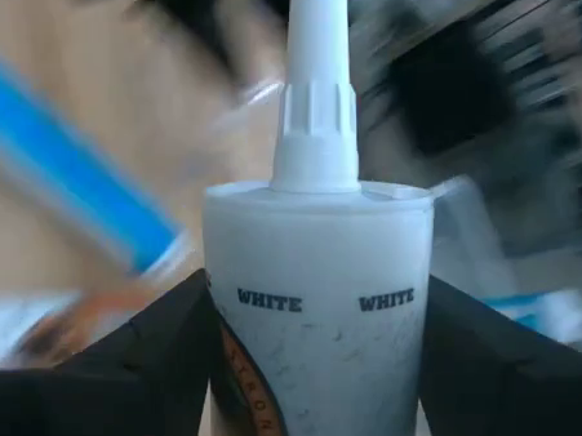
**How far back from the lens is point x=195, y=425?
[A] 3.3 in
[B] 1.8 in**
A

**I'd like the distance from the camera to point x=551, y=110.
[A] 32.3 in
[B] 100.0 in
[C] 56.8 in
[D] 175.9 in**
B

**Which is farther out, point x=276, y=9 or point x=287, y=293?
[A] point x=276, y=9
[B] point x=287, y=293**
A

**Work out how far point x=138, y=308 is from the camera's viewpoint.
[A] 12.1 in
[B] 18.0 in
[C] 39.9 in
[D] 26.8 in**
A

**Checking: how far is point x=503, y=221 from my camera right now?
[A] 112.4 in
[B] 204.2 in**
A

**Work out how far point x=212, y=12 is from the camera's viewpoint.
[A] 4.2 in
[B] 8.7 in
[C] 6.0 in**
B

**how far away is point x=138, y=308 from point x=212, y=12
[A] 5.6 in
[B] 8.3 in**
B

